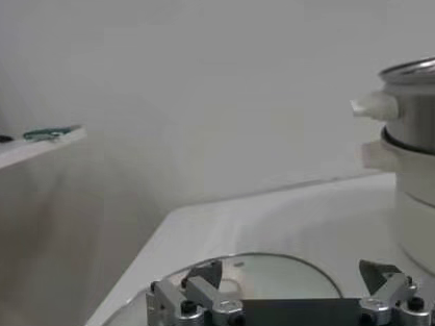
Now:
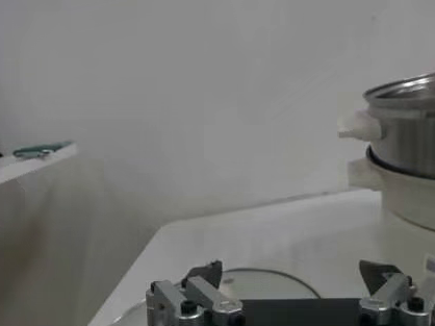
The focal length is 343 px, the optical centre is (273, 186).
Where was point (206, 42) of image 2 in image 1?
[215, 23]
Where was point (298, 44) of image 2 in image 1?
[309, 25]
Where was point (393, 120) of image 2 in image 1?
[411, 97]
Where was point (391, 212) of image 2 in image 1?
[407, 195]
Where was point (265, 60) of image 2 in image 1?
[276, 42]
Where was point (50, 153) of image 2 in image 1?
[60, 136]
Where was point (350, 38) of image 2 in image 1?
[363, 18]
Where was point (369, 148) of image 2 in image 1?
[385, 129]
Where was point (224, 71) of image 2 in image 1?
[233, 53]
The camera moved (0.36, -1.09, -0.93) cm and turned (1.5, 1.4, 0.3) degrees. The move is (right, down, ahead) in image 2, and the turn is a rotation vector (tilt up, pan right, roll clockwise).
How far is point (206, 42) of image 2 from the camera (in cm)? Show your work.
In image 1: (215, 23)
Lens distortion: small
Without the rotation = (215, 23) rotated by (-1.5, -1.4, -0.3) degrees = (206, 34)
Disparity in y = 34 − 42 = -8 px, too small to triangulate
Estimated depth ≈ 64.0 cm
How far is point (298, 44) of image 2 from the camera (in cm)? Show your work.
In image 1: (309, 25)
Lens distortion: small
Without the rotation = (309, 25) rotated by (-1.5, -1.4, -0.3) degrees = (299, 36)
Disparity in y = 36 − 44 = -8 px, too small to triangulate
Estimated depth ≈ 63.9 cm
